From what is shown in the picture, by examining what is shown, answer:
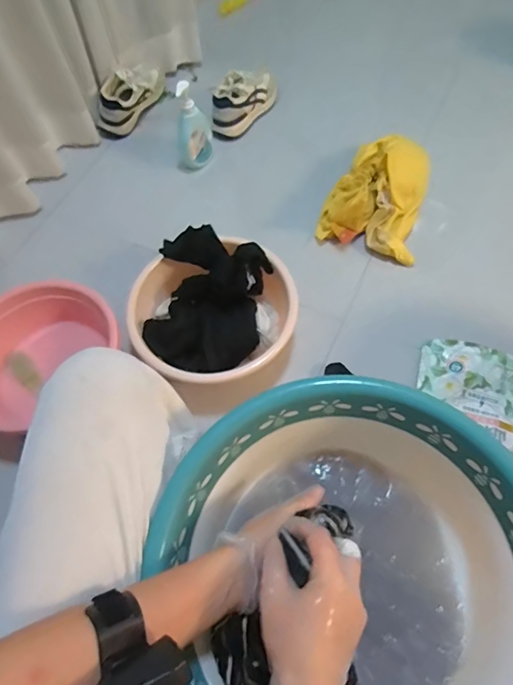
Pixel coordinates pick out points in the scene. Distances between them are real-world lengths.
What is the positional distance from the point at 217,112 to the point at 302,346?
26.76 inches

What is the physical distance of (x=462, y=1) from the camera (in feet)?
5.492

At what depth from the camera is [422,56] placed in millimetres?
1818

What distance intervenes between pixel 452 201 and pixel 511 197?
254 millimetres

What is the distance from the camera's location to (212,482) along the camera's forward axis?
46.8 cm

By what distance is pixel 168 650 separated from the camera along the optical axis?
319 millimetres

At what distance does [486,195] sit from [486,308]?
507 mm

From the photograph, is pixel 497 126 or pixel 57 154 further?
pixel 497 126

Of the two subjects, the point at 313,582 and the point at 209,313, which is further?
the point at 209,313

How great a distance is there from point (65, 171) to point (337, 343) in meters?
0.854

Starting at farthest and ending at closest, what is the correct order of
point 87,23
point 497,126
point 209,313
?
point 497,126 > point 87,23 > point 209,313

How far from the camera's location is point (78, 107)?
1166 mm

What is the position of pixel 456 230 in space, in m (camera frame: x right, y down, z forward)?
(0.959, -0.536, 2.124)

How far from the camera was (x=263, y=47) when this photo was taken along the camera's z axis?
1825 mm

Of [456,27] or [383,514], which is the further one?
[456,27]

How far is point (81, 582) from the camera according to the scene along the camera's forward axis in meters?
0.363

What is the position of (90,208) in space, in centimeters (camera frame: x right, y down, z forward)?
(-42.4, -34.3, 113.7)

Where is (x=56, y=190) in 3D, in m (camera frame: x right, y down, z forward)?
(-0.517, -0.391, 1.145)

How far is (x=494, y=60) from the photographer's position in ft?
5.720

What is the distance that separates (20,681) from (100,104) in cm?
126.8

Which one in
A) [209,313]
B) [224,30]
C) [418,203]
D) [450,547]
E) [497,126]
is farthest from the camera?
[497,126]

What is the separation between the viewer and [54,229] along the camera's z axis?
1.107 metres

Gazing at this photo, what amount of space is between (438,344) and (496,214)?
1.438 m
